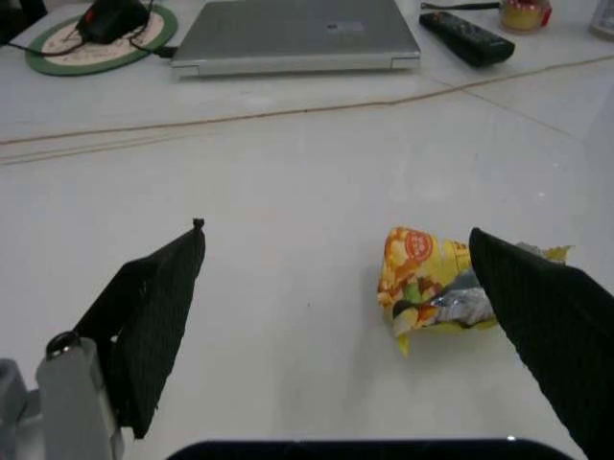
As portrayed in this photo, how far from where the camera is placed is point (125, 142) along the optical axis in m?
0.329

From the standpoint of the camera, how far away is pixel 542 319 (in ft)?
0.276

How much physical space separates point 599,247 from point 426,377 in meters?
0.169

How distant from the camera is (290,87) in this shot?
379 millimetres

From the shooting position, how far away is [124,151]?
0.320m

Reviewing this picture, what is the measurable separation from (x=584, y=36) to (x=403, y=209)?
0.402m

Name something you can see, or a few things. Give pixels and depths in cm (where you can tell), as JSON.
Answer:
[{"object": "crumpled yellow snack wrapper", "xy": [427, 282], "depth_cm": 18.3}, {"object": "round green-rimmed mat", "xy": [79, 57], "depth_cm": 44.6}, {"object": "black mouse", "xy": [113, 13]}, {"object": "white worktop", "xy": [289, 172], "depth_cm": 29.3}, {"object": "closed silver laptop", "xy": [298, 34], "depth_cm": 42.0}, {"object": "black remote", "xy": [470, 36], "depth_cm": 39.4}]

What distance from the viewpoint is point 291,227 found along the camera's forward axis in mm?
255

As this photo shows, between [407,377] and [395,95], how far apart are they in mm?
260

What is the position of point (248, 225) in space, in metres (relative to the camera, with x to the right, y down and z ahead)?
(-0.046, -0.004, 0.258)

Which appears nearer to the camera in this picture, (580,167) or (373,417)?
(373,417)

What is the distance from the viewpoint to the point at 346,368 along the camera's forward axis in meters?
0.191

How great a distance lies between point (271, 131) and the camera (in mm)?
331

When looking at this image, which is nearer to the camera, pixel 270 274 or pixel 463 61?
pixel 270 274

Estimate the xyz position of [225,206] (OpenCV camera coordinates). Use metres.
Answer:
(-0.069, -0.017, 0.272)

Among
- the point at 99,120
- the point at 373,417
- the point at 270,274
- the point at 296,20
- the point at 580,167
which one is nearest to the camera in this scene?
the point at 373,417

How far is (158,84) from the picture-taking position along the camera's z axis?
0.396 m

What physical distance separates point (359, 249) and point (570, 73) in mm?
355
